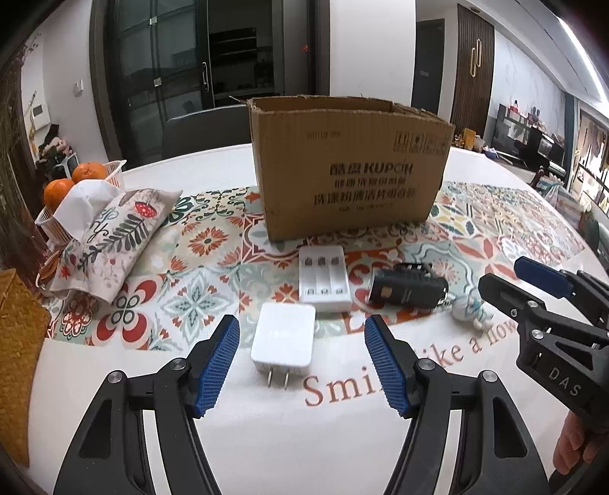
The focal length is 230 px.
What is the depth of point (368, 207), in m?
0.264
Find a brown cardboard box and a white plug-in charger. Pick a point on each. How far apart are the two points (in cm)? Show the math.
Brown cardboard box: at (339, 164), depth ≈ 21.5 cm
White plug-in charger: at (282, 346), depth ≈ 15.9 cm
Difference across the image ≈ 16.3 cm
Depth difference = 21.5 − 15.9 = 5.6 cm
Distance = √(difference across the image² + depth difference²) = √(16.3² + 5.6²) = 17.2 cm
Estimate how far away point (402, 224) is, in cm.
29.8
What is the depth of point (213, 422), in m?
0.133
